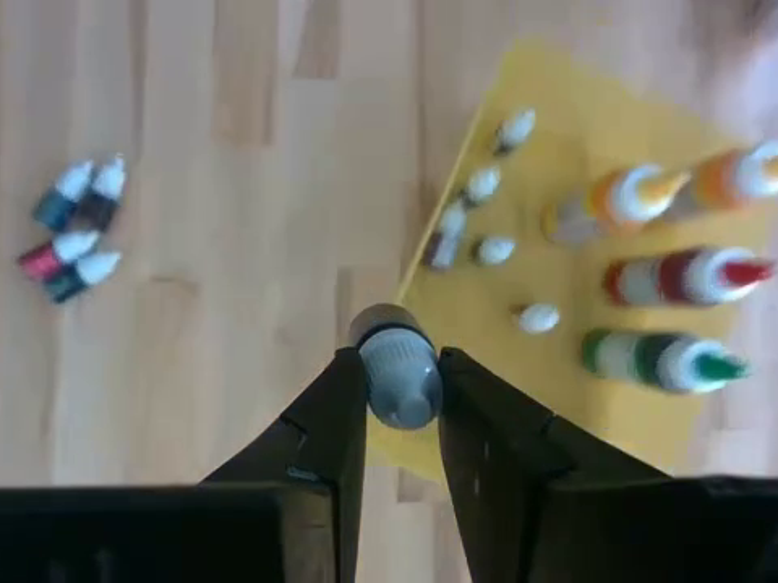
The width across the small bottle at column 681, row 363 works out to 3.1 cm.
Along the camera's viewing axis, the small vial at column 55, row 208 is 32.5 cm out.
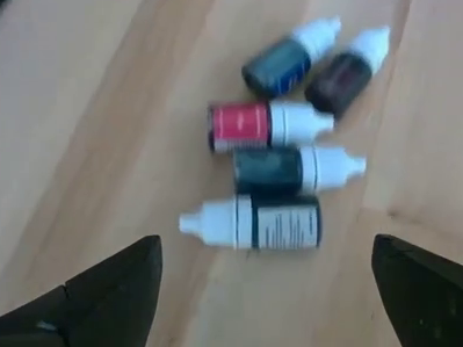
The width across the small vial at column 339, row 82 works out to 1.6 cm.
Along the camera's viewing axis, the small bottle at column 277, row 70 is 14.8 cm out.
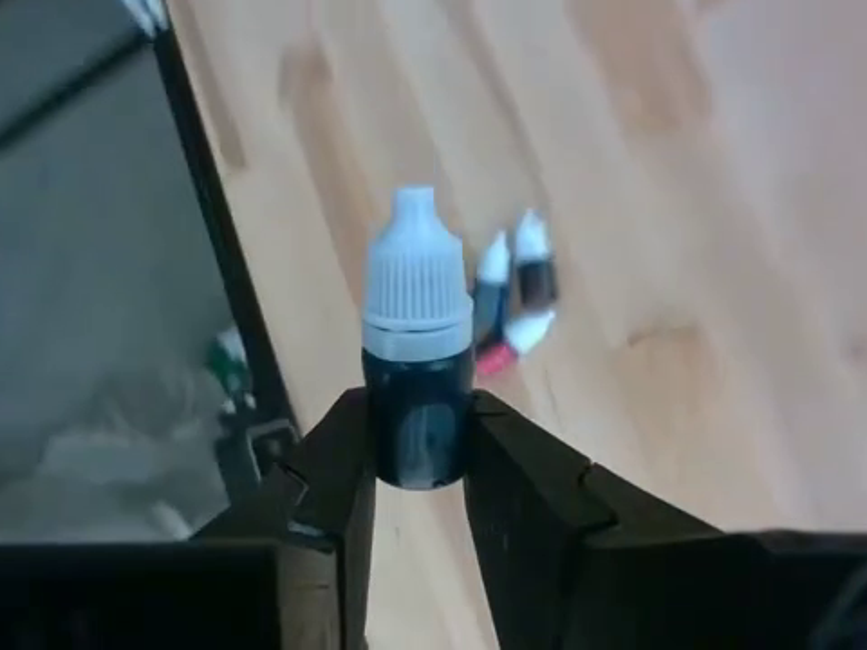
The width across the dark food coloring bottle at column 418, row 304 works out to 1.6 cm.
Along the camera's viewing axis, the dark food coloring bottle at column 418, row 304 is 8.5 cm out.
